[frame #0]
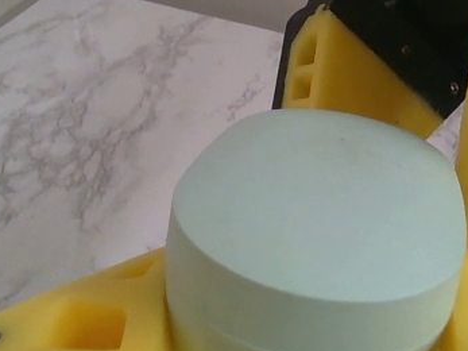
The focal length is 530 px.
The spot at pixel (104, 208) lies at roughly 51.5 cm from the camera.
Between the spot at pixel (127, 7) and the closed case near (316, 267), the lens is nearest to the closed case near (316, 267).
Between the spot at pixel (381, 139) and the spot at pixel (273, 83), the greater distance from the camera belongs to the spot at pixel (273, 83).
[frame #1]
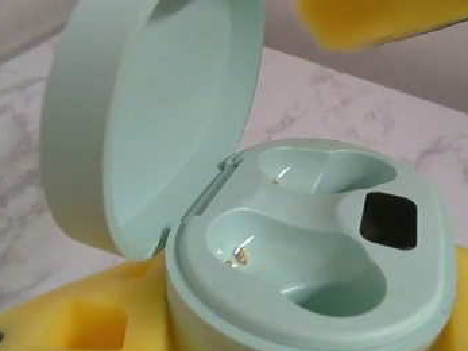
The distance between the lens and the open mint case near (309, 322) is 5.9 cm.
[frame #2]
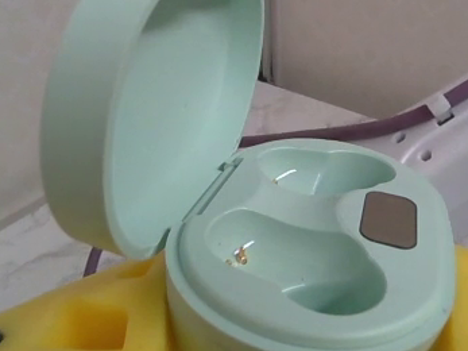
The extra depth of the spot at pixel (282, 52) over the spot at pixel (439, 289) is 92.0 cm.
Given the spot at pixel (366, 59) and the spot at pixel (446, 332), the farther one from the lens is the spot at pixel (366, 59).
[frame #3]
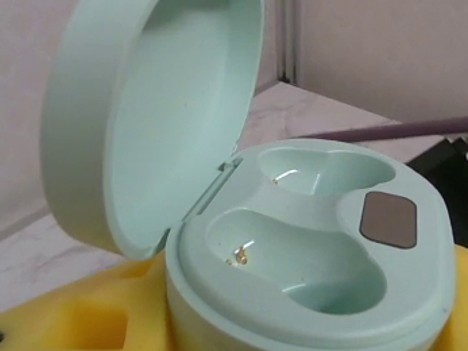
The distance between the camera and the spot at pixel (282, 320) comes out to 6.9 cm.
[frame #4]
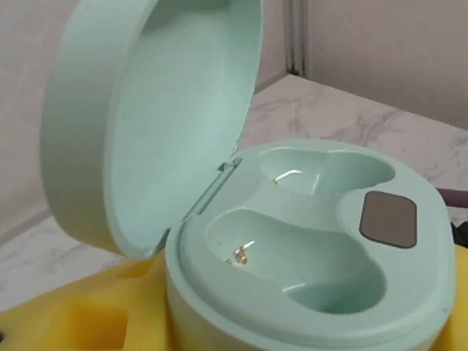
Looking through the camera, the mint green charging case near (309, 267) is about 8.7 cm away.
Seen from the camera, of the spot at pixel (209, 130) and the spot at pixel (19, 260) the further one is the spot at pixel (19, 260).
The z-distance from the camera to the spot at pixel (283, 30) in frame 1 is 81.7 cm.
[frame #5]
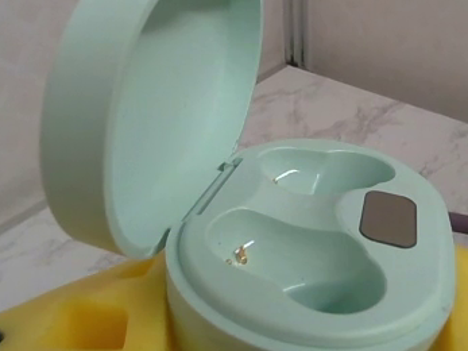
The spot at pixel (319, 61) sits 99.6 cm from the camera.
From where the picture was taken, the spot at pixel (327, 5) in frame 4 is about 91.9 cm away.
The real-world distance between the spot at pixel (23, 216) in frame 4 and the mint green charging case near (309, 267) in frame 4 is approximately 67.8 cm.
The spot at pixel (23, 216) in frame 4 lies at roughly 70.7 cm from the camera.
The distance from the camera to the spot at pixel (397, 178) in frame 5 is 9.4 cm.
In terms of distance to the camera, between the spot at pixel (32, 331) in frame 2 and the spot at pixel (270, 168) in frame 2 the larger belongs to the spot at pixel (270, 168) in frame 2.
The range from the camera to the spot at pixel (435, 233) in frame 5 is 8.0 cm.
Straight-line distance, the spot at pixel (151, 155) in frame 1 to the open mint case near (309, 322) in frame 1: 4.2 cm.
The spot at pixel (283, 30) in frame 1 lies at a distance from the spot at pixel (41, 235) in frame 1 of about 49.4 cm.
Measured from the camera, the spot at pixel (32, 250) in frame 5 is 63.8 cm away.
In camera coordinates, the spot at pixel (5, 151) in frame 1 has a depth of 56.3 cm.
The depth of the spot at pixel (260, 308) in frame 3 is 7.1 cm.
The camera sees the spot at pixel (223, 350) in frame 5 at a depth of 6.9 cm.
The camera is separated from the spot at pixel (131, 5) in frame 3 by 7.2 cm.
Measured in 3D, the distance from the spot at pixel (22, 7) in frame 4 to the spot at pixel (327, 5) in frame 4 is 52.5 cm.
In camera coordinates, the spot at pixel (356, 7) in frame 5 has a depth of 87.8 cm.
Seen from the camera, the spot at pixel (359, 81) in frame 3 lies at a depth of 93.2 cm.
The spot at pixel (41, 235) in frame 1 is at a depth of 49.0 cm.
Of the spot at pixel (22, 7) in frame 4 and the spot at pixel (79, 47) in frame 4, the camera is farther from the spot at pixel (22, 7) in frame 4.
